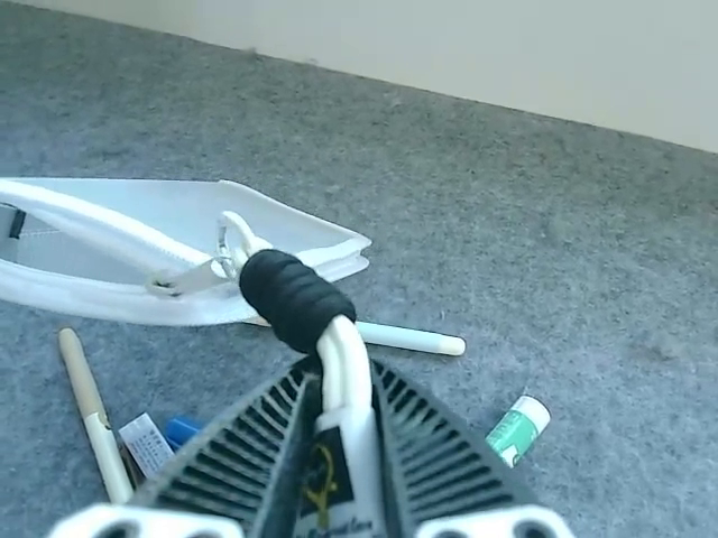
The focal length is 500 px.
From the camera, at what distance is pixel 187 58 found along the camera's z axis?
0.513m

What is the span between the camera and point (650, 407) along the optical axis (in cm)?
29.9

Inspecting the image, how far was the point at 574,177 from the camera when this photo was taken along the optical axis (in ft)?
1.412

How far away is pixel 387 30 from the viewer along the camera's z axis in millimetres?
475

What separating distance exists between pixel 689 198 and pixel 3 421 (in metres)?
0.505

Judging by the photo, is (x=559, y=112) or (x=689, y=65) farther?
(x=559, y=112)

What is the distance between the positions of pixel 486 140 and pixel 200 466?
1.384 feet

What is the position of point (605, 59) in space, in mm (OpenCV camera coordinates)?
(202, -182, 440)

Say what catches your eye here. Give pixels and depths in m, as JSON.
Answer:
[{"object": "pale wall", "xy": [505, 56], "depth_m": 0.462}, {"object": "black grip", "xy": [294, 297], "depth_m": 0.123}, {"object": "small green-and-white tube", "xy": [516, 429], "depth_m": 0.266}, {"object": "white pen", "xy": [410, 340], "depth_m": 0.310}]

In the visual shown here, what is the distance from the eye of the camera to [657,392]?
306mm

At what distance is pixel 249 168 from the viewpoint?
16.38 inches

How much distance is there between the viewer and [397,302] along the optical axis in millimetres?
337

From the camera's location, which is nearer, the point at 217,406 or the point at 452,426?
the point at 452,426

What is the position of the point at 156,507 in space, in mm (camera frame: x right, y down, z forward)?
(-32, 35, 75)

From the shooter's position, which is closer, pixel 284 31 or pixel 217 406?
pixel 217 406

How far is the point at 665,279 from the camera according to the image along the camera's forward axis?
363 millimetres

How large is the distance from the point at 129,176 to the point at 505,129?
32.7cm

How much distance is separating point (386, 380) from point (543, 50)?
16.73 inches
